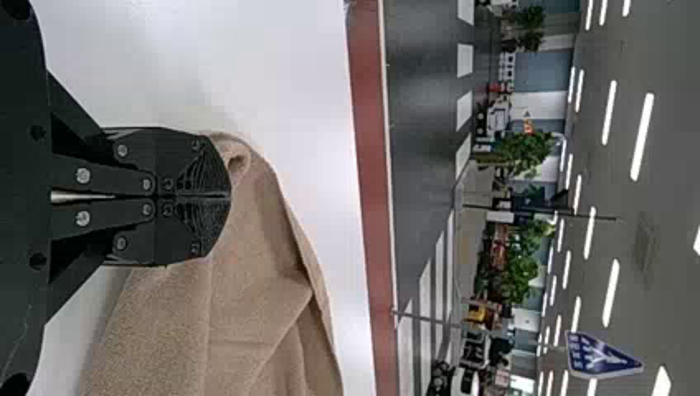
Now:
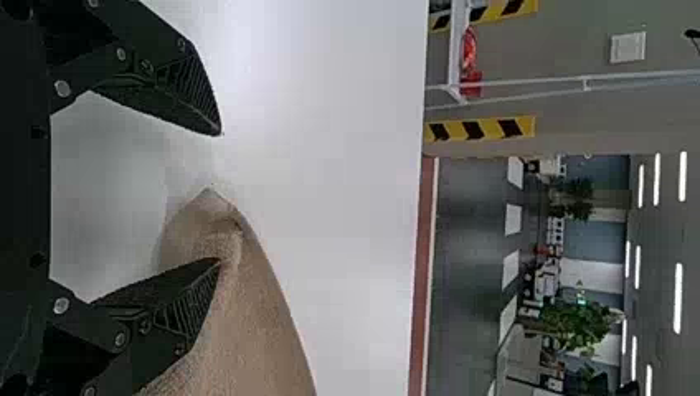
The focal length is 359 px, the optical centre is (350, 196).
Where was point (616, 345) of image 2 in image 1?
[555, 164]
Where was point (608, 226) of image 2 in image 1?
[556, 54]
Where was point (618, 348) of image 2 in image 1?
[557, 167]
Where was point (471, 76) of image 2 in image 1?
out of view
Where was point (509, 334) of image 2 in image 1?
[464, 169]
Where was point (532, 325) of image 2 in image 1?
[484, 159]
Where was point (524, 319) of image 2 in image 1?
[477, 154]
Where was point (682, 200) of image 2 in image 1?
[625, 15]
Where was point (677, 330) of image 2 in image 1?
[604, 142]
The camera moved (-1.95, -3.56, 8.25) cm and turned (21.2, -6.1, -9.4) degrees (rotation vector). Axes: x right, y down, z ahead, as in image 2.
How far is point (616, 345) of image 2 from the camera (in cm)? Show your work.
Match in image 1: (555, 164)
Lens distortion: small
With the camera's turn undone = (555, 164) rotated by (-21.2, 6.1, 9.4) degrees = (614, 345)
Disparity in x = 614 - 616 = -2 px, too small to triangulate
Estimated depth ≈ 1110.3 cm
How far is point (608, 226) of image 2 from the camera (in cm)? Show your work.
Match in image 1: (556, 54)
Lens distortion: small
With the camera's turn undone = (556, 54) rotated by (-21.2, 6.1, 9.4) degrees = (607, 227)
Disparity in x = 607 - 608 = -1 px, too small to triangulate
Estimated depth ≈ 1239.8 cm
